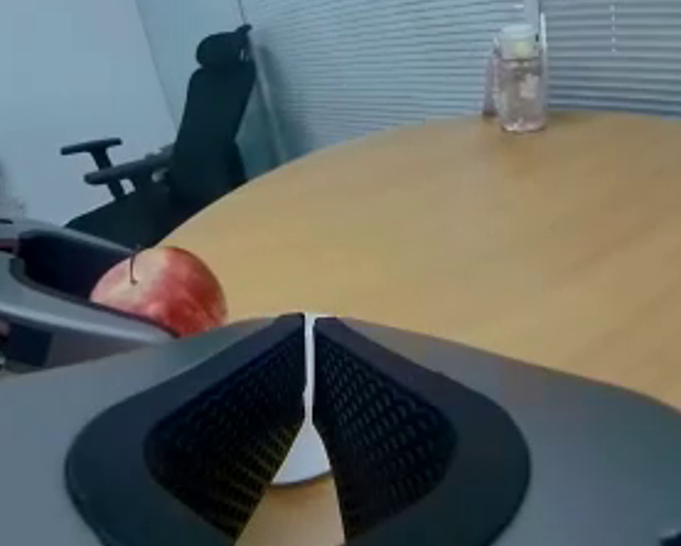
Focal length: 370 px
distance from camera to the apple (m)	0.184
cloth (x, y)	not in the image
